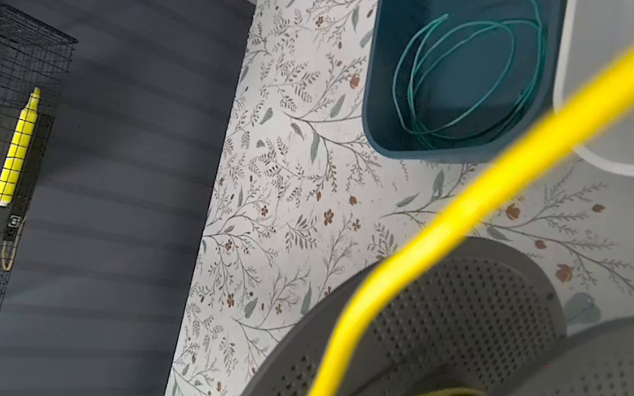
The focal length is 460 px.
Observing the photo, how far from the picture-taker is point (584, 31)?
0.973ft

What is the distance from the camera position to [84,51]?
0.651 meters

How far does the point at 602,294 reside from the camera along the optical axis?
0.310 metres

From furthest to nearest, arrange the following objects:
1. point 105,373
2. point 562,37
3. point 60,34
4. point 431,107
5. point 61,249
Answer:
point 105,373
point 61,249
point 60,34
point 431,107
point 562,37

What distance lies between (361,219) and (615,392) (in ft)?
1.151

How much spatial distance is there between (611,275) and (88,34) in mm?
682

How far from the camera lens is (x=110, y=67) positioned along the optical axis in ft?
2.215

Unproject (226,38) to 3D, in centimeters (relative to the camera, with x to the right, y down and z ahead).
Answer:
(-16.0, -26.1, 79.0)

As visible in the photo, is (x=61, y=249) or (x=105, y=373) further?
(x=105, y=373)

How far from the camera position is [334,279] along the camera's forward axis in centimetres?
49.7

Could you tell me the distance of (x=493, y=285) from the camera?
7.66 inches

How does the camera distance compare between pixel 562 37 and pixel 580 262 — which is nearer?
pixel 562 37

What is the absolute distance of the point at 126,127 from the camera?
0.698 metres

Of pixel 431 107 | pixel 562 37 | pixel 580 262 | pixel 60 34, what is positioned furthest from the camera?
pixel 60 34

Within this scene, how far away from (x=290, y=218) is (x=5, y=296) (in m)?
0.410

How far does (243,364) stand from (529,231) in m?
0.383

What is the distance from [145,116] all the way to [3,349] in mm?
365

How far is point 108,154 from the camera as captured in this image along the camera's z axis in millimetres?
686

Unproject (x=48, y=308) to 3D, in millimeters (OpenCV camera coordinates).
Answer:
(-390, 149, 657)

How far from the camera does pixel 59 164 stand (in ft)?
2.118

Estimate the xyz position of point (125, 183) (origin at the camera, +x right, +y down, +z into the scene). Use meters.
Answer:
(-0.300, -0.021, 0.708)

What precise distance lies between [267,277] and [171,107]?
328 mm

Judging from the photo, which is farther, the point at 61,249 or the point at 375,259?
the point at 61,249
